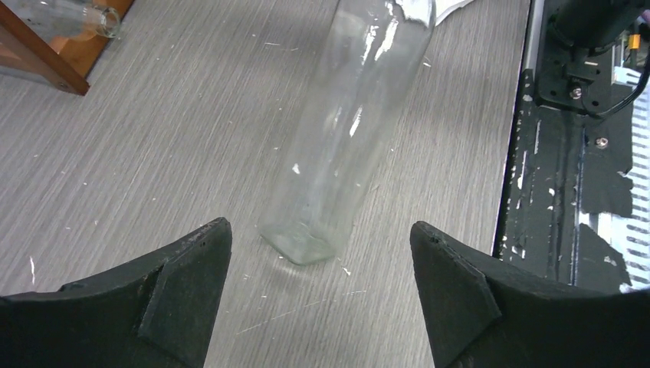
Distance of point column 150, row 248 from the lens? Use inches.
11.4 inches.
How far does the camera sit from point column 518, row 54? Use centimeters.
That's 35.9 centimeters.
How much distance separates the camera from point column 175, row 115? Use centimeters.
33.5 centimeters or so.
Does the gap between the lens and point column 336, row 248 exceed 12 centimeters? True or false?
True
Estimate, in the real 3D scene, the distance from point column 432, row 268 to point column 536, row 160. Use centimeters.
approx 26.3 centimeters
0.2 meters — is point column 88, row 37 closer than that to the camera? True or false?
False
